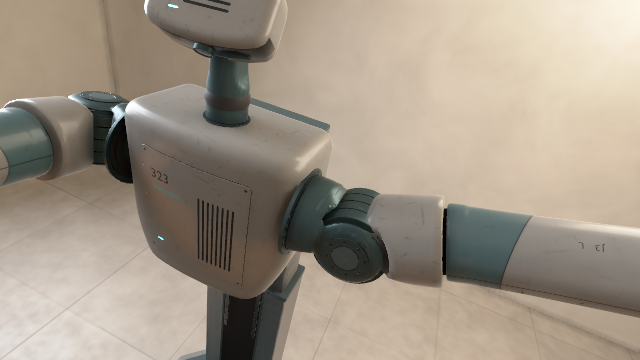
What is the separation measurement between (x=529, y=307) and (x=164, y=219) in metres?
2.535

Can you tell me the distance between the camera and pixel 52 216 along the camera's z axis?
2084 millimetres

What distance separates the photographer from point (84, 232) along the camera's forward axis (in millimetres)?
2028

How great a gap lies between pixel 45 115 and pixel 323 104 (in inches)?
70.08

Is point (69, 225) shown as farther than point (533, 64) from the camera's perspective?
Yes

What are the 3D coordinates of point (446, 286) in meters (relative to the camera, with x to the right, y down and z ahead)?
(0.872, 0.734, 2.248)

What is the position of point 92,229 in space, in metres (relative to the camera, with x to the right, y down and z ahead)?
(-1.437, 0.313, 2.060)

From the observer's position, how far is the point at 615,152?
5.458 feet

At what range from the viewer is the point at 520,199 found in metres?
1.939

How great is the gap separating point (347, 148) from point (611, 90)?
1388mm

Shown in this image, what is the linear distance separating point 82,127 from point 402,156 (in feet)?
6.019

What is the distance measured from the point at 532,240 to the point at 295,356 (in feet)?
5.153

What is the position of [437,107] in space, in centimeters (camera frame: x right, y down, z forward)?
(67.8, -41.9, 188.2)

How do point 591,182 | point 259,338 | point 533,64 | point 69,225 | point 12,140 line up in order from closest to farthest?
point 12,140
point 259,338
point 533,64
point 591,182
point 69,225

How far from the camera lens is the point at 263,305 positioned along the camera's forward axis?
858 mm

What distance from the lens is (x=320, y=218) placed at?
424 millimetres

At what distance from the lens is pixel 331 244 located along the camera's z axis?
0.421m

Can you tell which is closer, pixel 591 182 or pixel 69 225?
pixel 591 182

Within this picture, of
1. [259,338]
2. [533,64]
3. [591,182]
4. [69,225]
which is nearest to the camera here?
[259,338]

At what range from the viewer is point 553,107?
5.498ft

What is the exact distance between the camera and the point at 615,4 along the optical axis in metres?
1.426

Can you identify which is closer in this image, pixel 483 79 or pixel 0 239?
pixel 483 79

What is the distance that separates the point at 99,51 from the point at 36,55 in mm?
447
